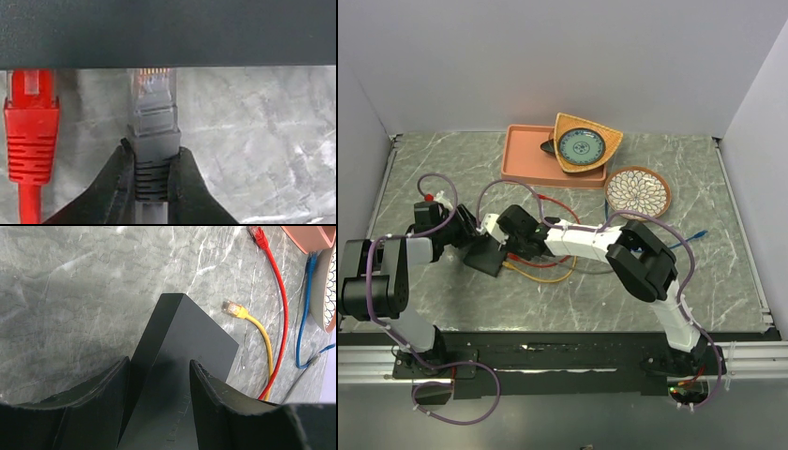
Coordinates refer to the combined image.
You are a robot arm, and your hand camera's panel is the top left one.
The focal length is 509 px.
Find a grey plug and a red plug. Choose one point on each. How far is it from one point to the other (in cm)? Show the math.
Grey plug: pixel (152, 99), depth ~ 13.1 cm
Red plug: pixel (32, 123), depth ~ 12.7 cm
Difference in the image plane ~ 3.0 cm
Depth difference = 13.1 - 12.7 = 0.4 cm
Straight-line distance = sqrt(difference in the image plane**2 + depth difference**2) = sqrt(3.0**2 + 0.4**2) = 3.0 cm
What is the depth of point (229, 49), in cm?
12.1
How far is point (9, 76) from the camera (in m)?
0.124
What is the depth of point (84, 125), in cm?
14.5
